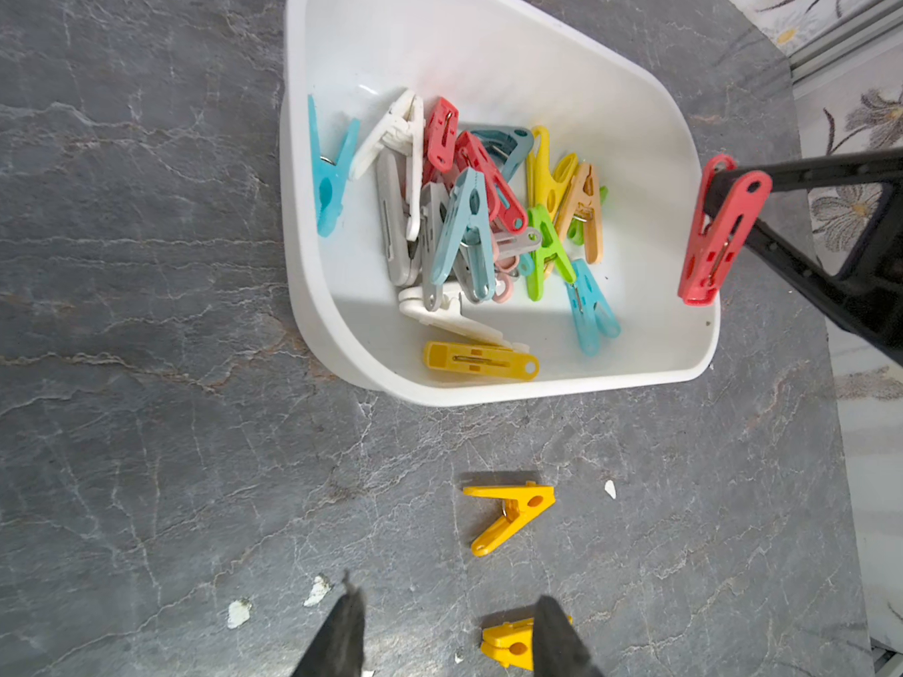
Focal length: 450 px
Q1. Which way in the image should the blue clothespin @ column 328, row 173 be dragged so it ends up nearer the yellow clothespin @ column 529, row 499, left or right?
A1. Right.

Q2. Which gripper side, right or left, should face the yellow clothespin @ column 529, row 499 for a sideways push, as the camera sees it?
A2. Right.

